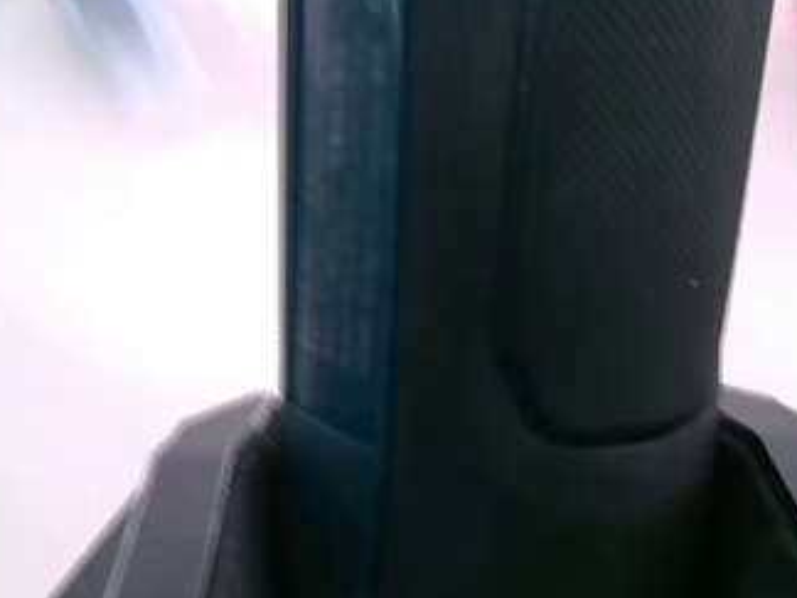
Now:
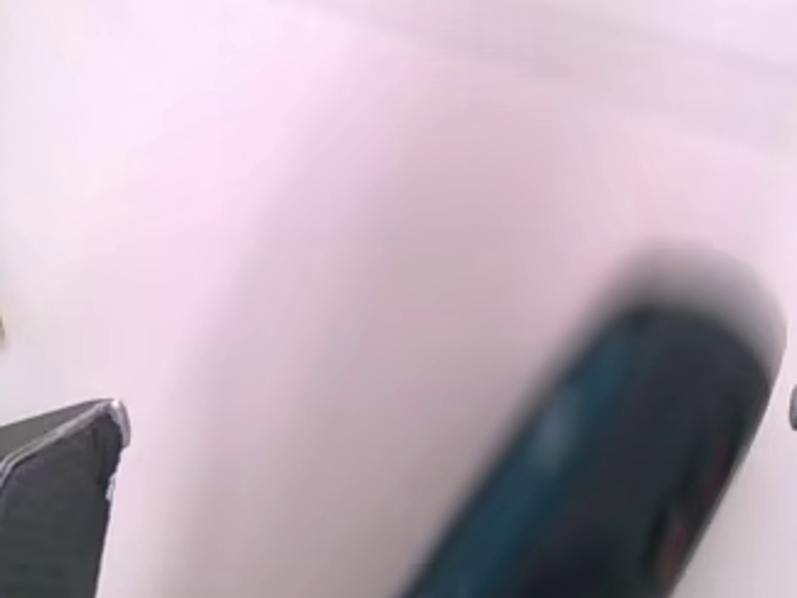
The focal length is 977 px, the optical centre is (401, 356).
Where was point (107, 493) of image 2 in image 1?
on the gripper
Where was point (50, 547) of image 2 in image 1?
on the gripper
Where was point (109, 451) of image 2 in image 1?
on the gripper
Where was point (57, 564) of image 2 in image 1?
on the gripper
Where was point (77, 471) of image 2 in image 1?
on the gripper
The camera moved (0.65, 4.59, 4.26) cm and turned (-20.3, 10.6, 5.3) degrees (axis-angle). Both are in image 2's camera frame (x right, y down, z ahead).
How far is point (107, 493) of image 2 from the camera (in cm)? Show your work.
Match in image 1: it moves with the camera, so can't triangulate
Depth by eye ~ 9.9 cm
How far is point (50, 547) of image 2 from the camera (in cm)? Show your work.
Match in image 1: it moves with the camera, so can't triangulate
Depth by eye ~ 8.0 cm
